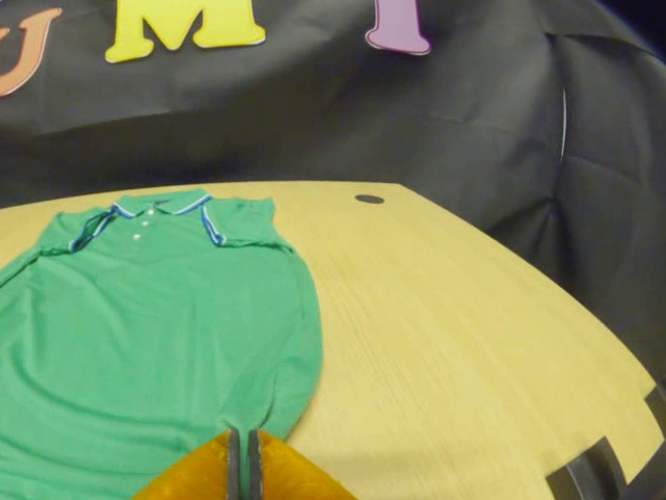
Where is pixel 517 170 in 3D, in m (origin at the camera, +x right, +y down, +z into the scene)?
(0.478, -0.235, 0.725)

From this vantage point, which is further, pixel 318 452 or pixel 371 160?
pixel 371 160

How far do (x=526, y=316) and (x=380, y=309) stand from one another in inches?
7.07

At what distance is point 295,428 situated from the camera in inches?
6.82

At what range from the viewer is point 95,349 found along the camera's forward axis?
19.6cm

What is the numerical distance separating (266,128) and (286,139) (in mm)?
50

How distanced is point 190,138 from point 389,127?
1.415 ft

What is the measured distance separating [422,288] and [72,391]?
1.112 ft

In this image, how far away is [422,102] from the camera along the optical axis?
0.677 metres

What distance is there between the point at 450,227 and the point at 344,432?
0.450m

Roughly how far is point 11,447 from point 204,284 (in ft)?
0.792

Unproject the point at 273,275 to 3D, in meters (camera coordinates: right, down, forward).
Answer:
(-0.060, 0.030, 0.333)

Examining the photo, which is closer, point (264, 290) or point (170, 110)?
point (264, 290)

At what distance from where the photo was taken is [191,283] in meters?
0.302

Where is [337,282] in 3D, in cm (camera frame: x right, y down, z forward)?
(0.5, 3.7, 33.9)

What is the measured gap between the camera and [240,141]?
0.652 meters

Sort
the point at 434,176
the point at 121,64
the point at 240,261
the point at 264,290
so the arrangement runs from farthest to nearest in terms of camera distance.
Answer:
1. the point at 434,176
2. the point at 121,64
3. the point at 240,261
4. the point at 264,290

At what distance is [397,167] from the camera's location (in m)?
0.755

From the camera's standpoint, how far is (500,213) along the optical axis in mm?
762

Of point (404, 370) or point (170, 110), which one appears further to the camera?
point (170, 110)

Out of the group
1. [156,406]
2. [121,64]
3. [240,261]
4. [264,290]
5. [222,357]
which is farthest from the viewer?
[121,64]

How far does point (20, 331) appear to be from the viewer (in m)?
0.187

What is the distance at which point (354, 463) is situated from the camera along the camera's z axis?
0.508 feet
